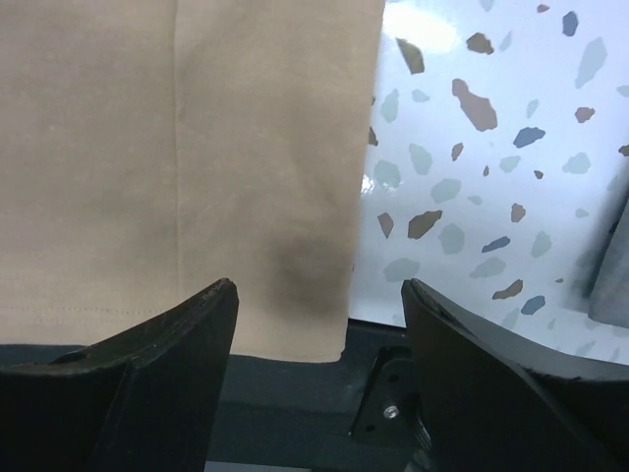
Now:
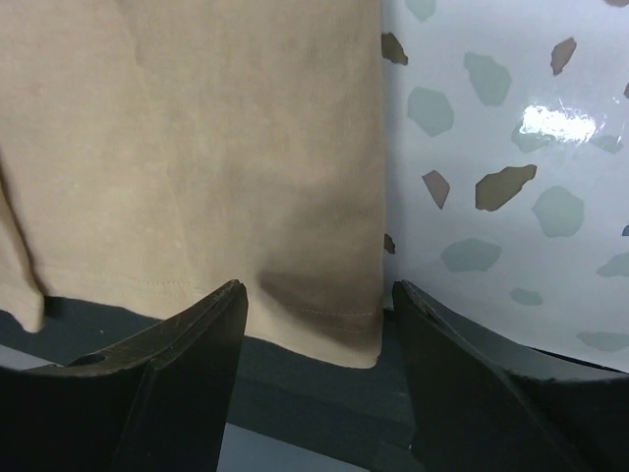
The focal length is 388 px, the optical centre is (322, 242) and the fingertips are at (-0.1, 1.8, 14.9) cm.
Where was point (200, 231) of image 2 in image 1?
[200, 259]
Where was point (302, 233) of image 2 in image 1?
[294, 258]
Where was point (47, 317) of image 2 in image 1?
out of view
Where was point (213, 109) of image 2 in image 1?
[238, 161]
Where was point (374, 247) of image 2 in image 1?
[347, 265]
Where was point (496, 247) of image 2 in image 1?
[417, 263]
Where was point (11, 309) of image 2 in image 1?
out of view
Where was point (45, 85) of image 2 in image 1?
[60, 124]
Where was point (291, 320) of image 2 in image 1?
[272, 327]
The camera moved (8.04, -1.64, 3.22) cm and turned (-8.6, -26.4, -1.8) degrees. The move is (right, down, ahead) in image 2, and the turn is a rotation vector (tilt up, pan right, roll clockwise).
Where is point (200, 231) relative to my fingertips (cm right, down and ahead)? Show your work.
Match in image 1: (200, 259)
Lens distortion: small
With the camera's turn undone = (200, 259) rotated by (8.6, 26.4, 1.8) degrees = (384, 199)
Parallax in x = 384 - 200 = 184 px
Pixels from centre = 384 - 322 = 62 px
Depth = (focal length × move right - pixels from centre × move ahead) / parallax = (388 × 8.04 - 62 × 3.22) / 184 = (3119.52 - 199.64) / 184 = 2919.88 / 184 = 15.9 cm
Right of the camera = (x - centre x) × depth / focal length = (200 - 322) × 15.9 / 388 = -5.0 cm
Down from the camera = (y - centre y) × depth / focal length = (231 - 242) × 15.9 / 388 = -0.5 cm
From the fingertips = (right, down, depth) - fingertips = (-5.0, -0.5, 15.9) - (-0.1, 1.8, 14.9) = (-4.9, -2.3, 1.0) cm
If I closed now, would that point be between the fingertips? no
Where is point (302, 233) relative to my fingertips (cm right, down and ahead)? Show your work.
Match in image 1: (294, 258)
Lens distortion: small
With the camera's turn undone = (294, 258) rotated by (8.6, 26.4, 1.8) degrees = (482, 200)
Parallax in x = 482 - 302 = 180 px
Pixels from centre = 482 - 322 = 160 px
Depth = (focal length × move right - pixels from centre × move ahead) / parallax = (388 × 8.04 - 160 × 3.22) / 180 = (3119.52 - 515.2) / 180 = 2604.32 / 180 = 14.5 cm
Right of the camera = (x - centre x) × depth / focal length = (302 - 322) × 14.5 / 388 = -0.7 cm
Down from the camera = (y - centre y) × depth / focal length = (233 - 242) × 14.5 / 388 = -0.3 cm
From the fingertips = (right, down, depth) - fingertips = (-0.7, -0.3, 14.5) - (-0.1, 1.8, 14.9) = (-0.6, -2.1, -0.4) cm
If I closed now, would that point be between the fingertips? maybe
